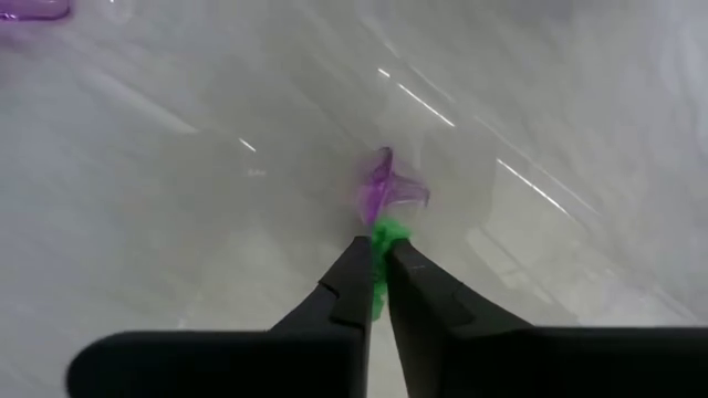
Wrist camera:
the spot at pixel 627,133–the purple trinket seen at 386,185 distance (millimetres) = 80
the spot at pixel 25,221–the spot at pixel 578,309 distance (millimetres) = 188
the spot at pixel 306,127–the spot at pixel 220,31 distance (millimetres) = 35
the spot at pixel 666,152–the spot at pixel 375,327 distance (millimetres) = 114
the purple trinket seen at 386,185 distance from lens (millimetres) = 112
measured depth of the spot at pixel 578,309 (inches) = 5
